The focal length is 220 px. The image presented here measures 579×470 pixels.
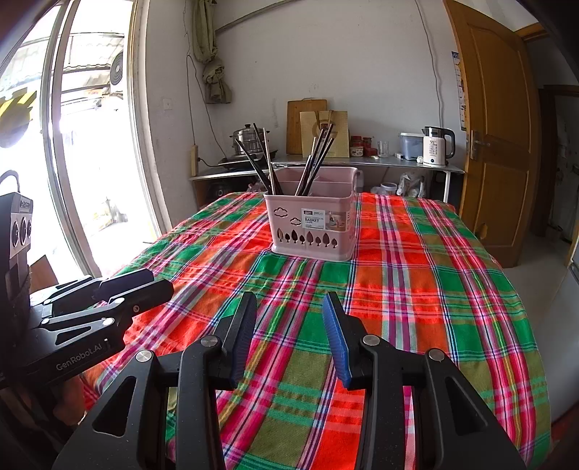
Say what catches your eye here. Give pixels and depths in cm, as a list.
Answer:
- kettle (438, 146): 95.8 cm

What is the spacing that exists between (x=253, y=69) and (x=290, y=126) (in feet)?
2.085

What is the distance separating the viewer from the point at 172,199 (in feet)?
4.598

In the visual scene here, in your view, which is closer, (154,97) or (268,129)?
(154,97)

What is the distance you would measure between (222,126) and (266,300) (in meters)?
1.896

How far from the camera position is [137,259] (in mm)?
436

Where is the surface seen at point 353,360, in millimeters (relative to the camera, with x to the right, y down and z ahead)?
(23, 42, 69)

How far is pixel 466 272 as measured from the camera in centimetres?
28.2

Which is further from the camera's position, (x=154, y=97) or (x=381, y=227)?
(x=154, y=97)

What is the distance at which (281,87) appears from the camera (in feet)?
4.778

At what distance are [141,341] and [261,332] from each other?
170 mm

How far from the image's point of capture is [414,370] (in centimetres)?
6.1

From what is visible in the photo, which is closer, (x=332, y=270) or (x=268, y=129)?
(x=332, y=270)

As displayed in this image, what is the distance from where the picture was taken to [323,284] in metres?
0.317

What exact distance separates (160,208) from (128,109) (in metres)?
0.774

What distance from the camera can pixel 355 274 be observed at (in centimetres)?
32.9

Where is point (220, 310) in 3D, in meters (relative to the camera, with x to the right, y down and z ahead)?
(-0.092, 0.094, 0.288)

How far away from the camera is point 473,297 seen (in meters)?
0.233
